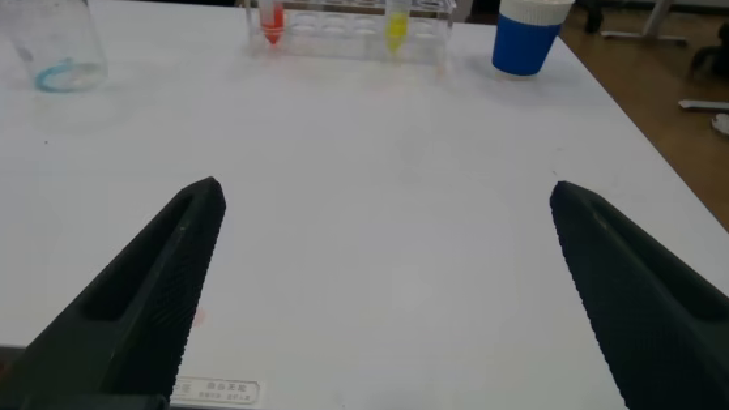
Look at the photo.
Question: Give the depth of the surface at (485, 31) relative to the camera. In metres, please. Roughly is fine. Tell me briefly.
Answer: Looking through the camera, the surface at (485, 31) is about 0.62 metres away.

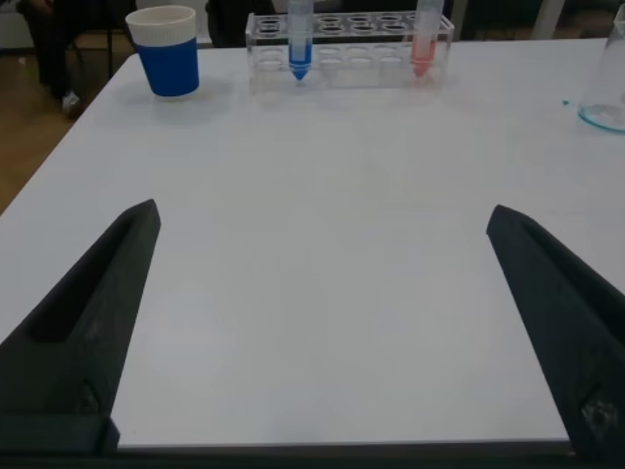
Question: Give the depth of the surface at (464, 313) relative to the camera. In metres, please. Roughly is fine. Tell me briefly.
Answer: Looking through the camera, the surface at (464, 313) is about 0.28 metres away.

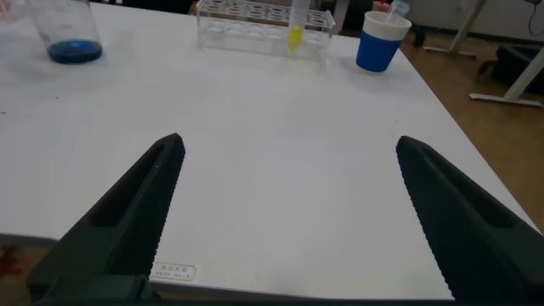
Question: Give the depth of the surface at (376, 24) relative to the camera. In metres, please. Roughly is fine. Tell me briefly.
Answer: Looking through the camera, the surface at (376, 24) is about 0.44 metres away.

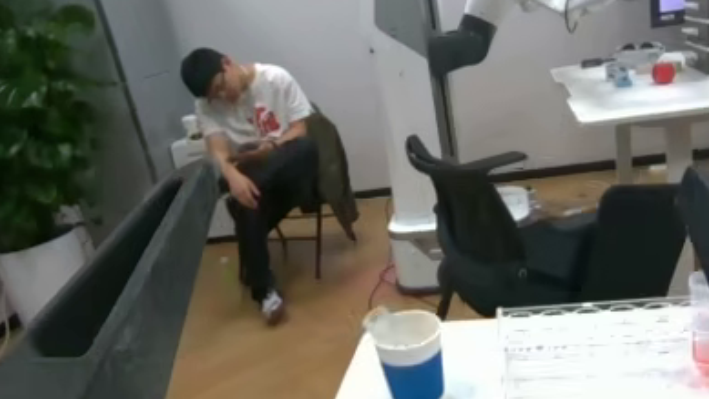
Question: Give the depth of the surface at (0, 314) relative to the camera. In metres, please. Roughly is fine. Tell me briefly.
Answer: Looking through the camera, the surface at (0, 314) is about 2.85 metres away.

